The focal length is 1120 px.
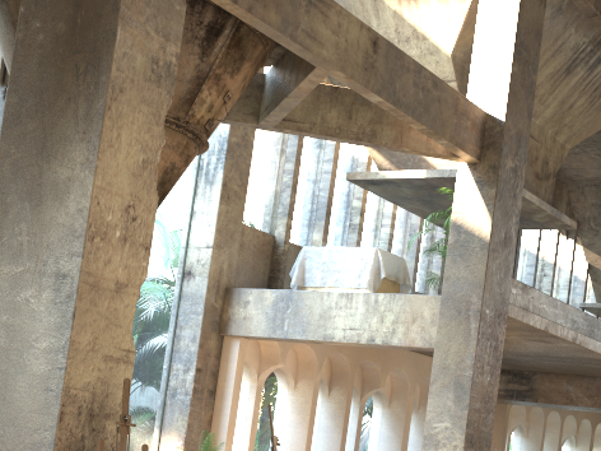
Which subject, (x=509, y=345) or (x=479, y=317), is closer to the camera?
(x=479, y=317)

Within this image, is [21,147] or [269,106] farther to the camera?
[269,106]

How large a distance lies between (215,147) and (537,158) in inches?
223

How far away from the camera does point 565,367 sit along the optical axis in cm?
1953

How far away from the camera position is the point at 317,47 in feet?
38.3

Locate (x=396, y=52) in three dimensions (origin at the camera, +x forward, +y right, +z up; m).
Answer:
(12.83, 1.09, 1.90)

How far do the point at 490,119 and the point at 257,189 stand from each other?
23.1m

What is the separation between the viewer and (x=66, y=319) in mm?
8007

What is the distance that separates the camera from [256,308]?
54.3 ft

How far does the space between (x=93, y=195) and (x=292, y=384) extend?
10682mm

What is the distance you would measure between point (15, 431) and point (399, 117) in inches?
258

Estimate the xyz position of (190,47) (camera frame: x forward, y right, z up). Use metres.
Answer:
(11.59, -1.06, 1.71)

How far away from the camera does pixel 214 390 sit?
16742 mm

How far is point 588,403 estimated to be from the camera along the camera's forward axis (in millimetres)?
20240

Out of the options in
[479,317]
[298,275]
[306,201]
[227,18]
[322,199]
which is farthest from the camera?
[306,201]

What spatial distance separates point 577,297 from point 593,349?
10897mm

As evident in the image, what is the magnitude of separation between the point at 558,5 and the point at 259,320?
21.8 feet

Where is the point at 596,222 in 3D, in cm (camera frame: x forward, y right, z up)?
(2660, 709, 12)

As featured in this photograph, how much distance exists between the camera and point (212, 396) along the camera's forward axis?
1669 cm

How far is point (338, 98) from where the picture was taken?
47.4ft

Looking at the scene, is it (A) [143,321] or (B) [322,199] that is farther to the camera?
(A) [143,321]

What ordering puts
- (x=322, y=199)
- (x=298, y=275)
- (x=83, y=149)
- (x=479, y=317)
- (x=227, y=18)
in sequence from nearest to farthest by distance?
(x=83, y=149), (x=227, y=18), (x=479, y=317), (x=298, y=275), (x=322, y=199)

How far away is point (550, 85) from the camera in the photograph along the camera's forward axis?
18766 millimetres
